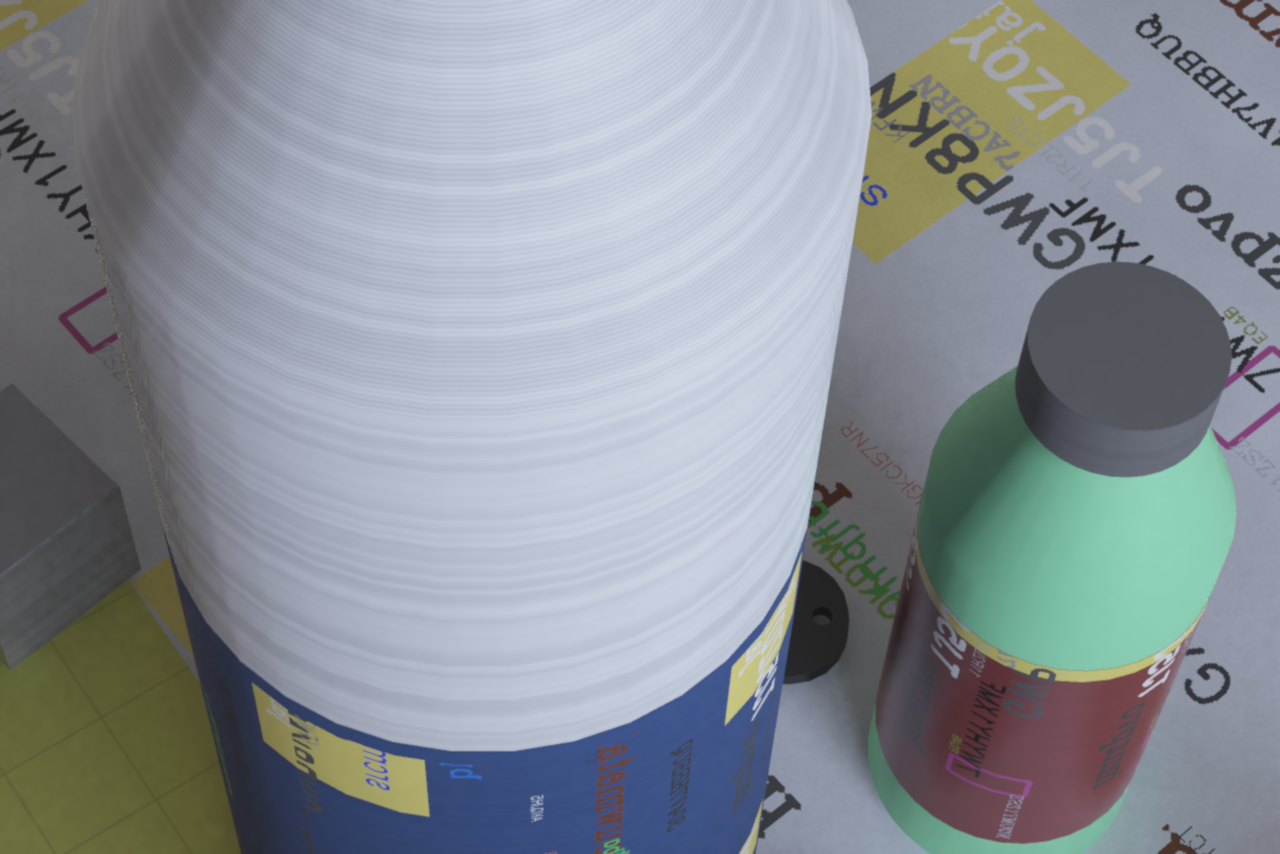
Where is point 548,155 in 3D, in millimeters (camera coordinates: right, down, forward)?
(-9, -26, 262)

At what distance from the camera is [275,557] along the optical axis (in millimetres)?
312

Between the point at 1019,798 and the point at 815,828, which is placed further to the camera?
the point at 815,828

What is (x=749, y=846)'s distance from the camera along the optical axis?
0.43 meters

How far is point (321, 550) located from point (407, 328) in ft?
0.14

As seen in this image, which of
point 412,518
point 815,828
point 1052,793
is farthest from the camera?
point 815,828

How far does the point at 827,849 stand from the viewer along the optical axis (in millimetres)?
504

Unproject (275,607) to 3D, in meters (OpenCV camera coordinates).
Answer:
(-0.044, 0.022, 0.324)

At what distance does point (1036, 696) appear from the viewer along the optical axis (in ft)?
1.45

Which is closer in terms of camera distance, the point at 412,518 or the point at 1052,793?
the point at 412,518

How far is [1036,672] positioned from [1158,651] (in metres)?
0.02

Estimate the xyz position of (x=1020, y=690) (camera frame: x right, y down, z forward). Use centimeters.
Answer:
(6.2, 4.3, 44.1)

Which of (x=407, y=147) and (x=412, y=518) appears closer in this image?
(x=407, y=147)

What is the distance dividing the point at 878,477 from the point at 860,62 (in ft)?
0.83

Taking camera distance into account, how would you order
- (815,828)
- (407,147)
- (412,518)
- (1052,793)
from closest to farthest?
(407,147), (412,518), (1052,793), (815,828)

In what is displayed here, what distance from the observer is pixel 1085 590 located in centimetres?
41.6

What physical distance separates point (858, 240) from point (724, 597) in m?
0.26

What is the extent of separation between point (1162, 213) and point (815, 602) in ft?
0.41

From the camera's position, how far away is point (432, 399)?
0.27m

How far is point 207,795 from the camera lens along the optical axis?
1.657ft

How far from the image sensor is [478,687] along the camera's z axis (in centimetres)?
32.6

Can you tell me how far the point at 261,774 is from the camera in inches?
14.84

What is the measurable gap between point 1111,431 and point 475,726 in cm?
11.1
